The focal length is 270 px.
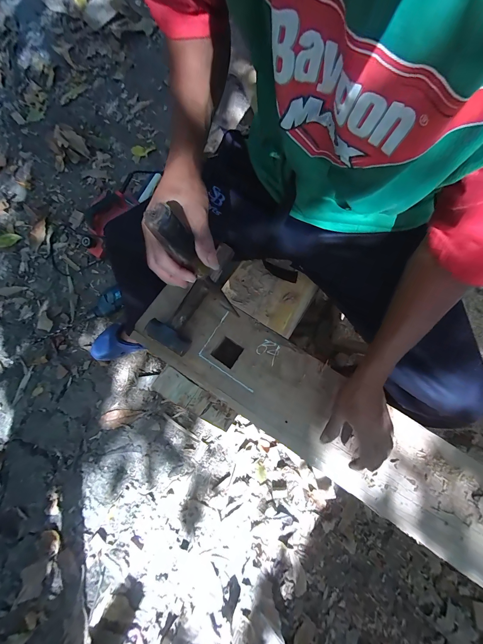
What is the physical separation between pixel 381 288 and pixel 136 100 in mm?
1300

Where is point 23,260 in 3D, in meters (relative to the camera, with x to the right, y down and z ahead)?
(-0.817, -0.229, 1.009)

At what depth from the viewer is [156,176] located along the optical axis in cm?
100.5

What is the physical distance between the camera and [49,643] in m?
0.73

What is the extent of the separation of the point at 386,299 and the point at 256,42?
1.293ft

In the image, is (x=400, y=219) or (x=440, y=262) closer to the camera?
(x=440, y=262)

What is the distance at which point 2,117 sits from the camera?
1112 mm

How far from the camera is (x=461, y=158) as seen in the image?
21.9 cm

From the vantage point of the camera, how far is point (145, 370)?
0.91 meters

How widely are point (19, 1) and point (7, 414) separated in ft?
5.82

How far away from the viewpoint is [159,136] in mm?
1113

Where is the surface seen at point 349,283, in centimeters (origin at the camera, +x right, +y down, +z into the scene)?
(20.1, -7.3, 50.4)

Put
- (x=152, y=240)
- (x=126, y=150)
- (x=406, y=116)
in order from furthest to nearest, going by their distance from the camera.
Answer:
1. (x=126, y=150)
2. (x=152, y=240)
3. (x=406, y=116)

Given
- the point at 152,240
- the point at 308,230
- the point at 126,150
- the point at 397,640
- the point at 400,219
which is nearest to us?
the point at 152,240

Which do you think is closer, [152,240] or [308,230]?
[152,240]

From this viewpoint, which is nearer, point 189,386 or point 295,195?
point 295,195

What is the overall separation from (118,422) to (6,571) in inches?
19.48

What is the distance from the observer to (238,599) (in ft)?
2.43

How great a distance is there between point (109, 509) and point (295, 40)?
1099mm

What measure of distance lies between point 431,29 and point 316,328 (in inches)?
31.42

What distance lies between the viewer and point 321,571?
760mm

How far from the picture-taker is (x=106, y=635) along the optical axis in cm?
73.0

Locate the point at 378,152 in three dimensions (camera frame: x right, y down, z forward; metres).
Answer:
(0.127, -0.157, 0.250)
